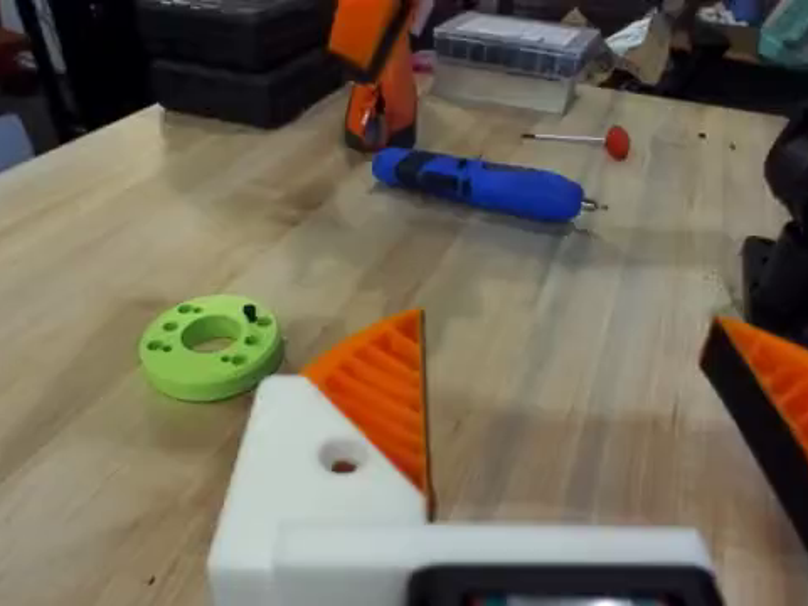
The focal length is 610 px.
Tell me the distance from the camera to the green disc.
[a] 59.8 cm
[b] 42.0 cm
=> [b] 42.0 cm
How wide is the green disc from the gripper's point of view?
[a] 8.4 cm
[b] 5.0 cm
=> [a] 8.4 cm
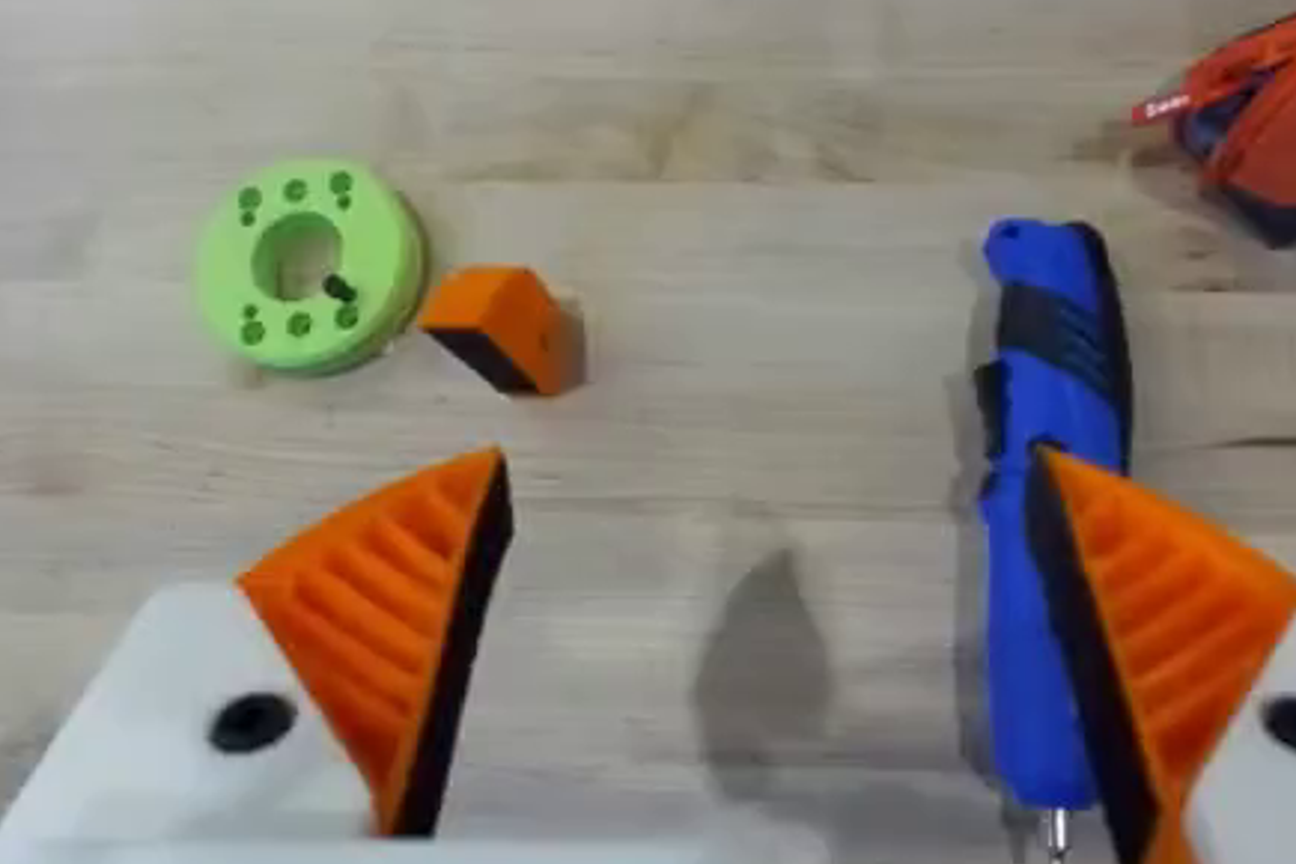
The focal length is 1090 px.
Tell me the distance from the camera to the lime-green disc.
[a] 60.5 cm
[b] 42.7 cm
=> [b] 42.7 cm
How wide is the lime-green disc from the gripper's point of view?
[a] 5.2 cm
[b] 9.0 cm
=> [b] 9.0 cm
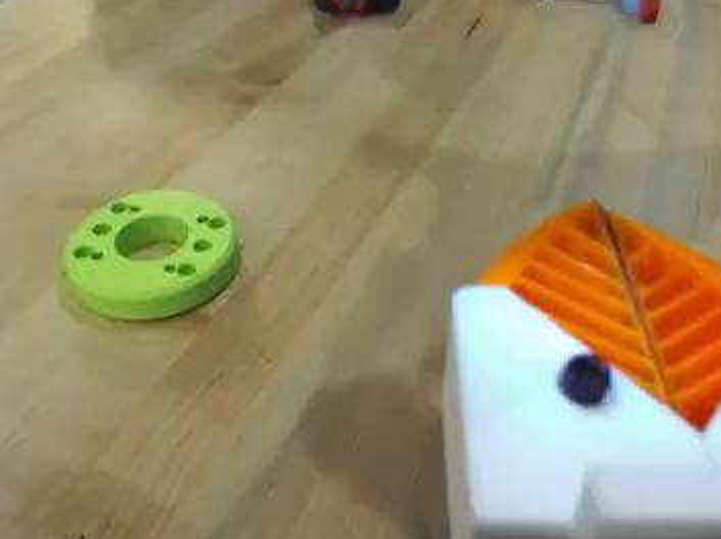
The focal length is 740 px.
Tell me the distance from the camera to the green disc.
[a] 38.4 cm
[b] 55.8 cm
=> [a] 38.4 cm
